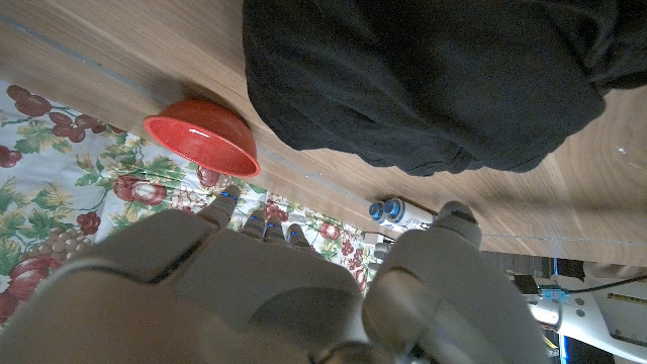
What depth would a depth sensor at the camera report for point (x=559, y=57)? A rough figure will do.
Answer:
118 millimeters
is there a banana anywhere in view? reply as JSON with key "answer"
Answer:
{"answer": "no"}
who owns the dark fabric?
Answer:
Can't tell who owns it from a photo.
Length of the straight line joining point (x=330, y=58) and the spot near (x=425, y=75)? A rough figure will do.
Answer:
59 millimeters
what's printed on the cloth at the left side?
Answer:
It has a print of fruit and green leaves on a light background.
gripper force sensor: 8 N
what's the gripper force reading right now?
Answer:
The gripper force reads 8 N.
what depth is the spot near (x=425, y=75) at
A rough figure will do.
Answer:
135 millimeters
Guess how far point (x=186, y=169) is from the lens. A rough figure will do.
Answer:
577 millimeters
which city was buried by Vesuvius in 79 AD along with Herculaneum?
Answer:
Pompeii was buried in that eruption.
